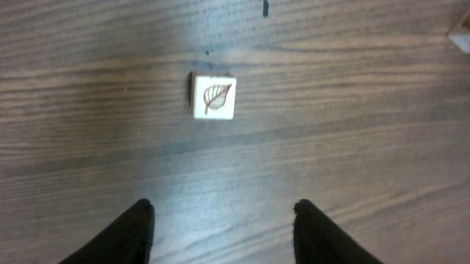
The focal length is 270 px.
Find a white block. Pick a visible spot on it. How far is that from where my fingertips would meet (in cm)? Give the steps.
Where the fingertips would meet: pixel (217, 214), depth ≈ 9.5 cm
White block: pixel (213, 88), depth ≈ 18.9 cm
Forward = object depth − fingertip depth = 18.9 − 9.5 = 9.4 cm
Right of the fingertips ≈ -0.4 cm
Down from the fingertips ≈ -5.5 cm
Total distance = √(forward² + right² + down²) = √(9.4² + (-0.4)² + (-5.5)²) = 10.9 cm
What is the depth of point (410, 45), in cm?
23.9
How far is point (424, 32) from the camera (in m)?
0.237
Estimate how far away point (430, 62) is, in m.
0.247
